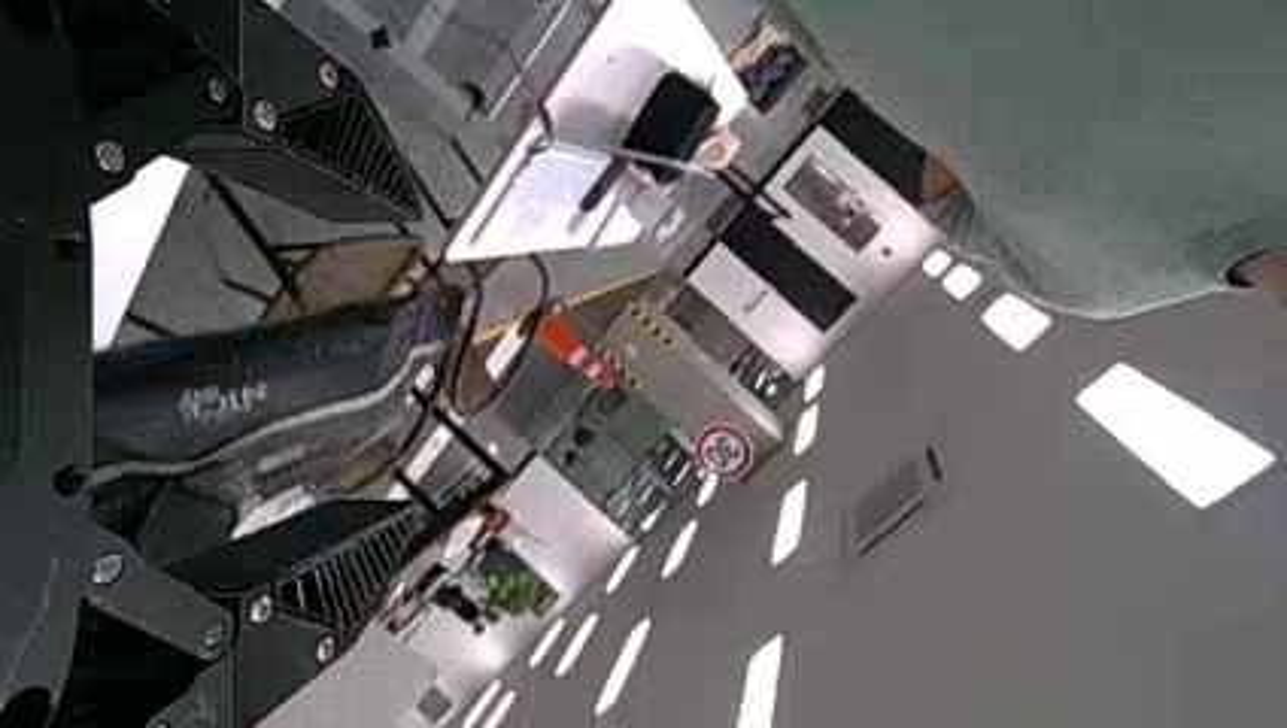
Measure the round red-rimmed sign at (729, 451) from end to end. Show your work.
Actual size ≈ 41.7 cm
Edges: (696, 451), (751, 451)
Size in the image = 751 - 696 = 55 px
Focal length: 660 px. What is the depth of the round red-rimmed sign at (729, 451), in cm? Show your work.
Depth = focal length * actual size / size in the image = 660 * 41.7 / 55 = 500.4 cm
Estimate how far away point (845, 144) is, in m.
9.092
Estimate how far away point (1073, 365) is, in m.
3.684
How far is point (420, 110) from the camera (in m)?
2.010
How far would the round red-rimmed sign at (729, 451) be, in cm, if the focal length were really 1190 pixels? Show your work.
Depth = focal length * actual size / size in the image = 1190 * 41.7 / 55 = 902.2 cm
